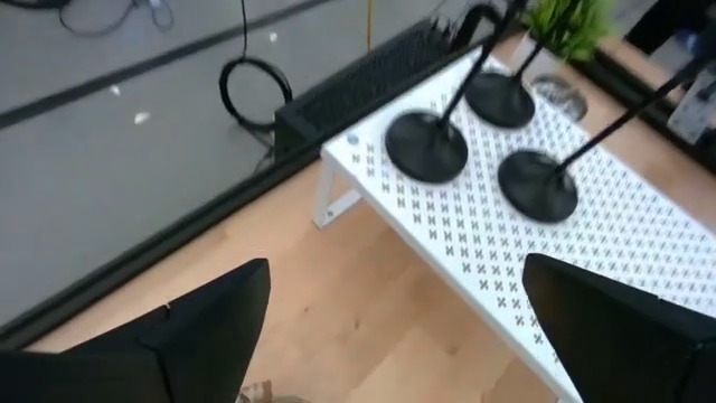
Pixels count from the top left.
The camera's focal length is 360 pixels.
Exercise: find the lateral displacement from the fingertips to the smooth white perforated board at <628, 236>. In centimetres, please. Tell me briefly.
Approximately 20.8 cm to the right.
How big is the sideways gap from the hand to the black holder at <426, 144>, and which way? In centimetres, please. Tell me briefly.
From here, 3.8 cm to the right.
After a 9 cm push forward along its pointing axis, is the end effector still shy of the smooth white perforated board at <628, 236>?
Yes.
Relative to the claw's center line in the wrist camera, how far up or down is the black holder at <426, 144>? In centimetres, please. Answer in a sentence.
Shift 0.5 cm up to line up.
